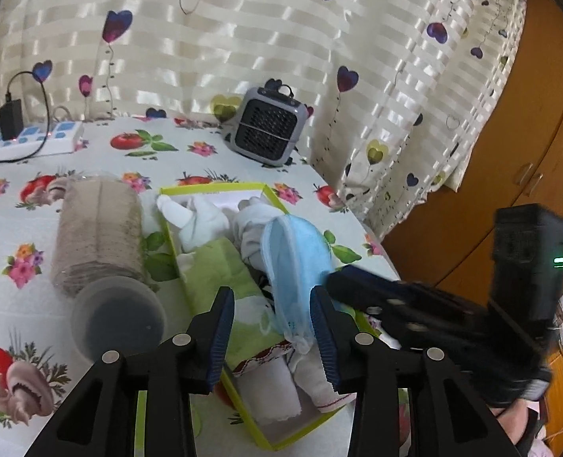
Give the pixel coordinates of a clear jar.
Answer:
(118,319)

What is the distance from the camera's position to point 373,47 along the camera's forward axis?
0.40m

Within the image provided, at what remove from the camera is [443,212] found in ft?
2.69

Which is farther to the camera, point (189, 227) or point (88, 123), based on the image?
point (88, 123)

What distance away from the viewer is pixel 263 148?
1.402ft

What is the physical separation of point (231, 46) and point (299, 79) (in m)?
0.18

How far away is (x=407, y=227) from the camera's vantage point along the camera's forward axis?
944 millimetres

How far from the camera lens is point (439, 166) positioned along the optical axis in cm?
70.7

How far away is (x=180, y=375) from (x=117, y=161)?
0.36 meters

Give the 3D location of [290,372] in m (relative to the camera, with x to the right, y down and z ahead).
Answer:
(0.008, 0.120, 0.177)

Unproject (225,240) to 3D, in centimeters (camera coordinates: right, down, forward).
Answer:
(-4.8, 1.1, 20.4)

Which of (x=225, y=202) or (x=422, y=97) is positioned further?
(x=422, y=97)

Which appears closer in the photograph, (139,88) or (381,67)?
(139,88)

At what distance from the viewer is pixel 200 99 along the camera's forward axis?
443 millimetres

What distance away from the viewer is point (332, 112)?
547mm

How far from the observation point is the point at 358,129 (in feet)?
1.70

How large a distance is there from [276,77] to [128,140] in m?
0.34

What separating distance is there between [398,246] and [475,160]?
0.50 metres
